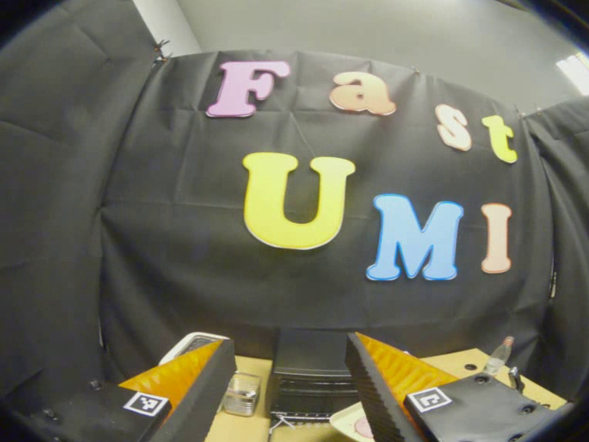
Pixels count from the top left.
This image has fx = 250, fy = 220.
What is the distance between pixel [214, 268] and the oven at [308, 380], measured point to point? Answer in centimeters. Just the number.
48.4

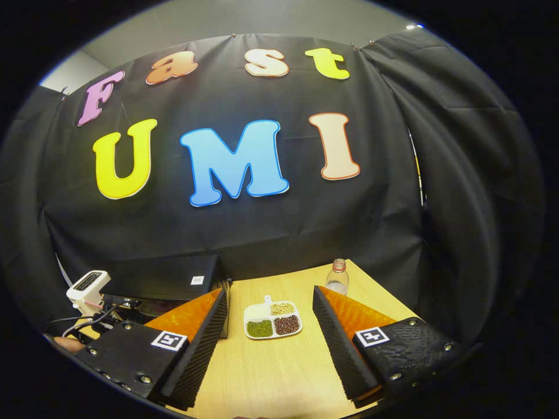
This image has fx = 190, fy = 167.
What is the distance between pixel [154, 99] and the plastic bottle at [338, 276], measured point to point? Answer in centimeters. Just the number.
89.3

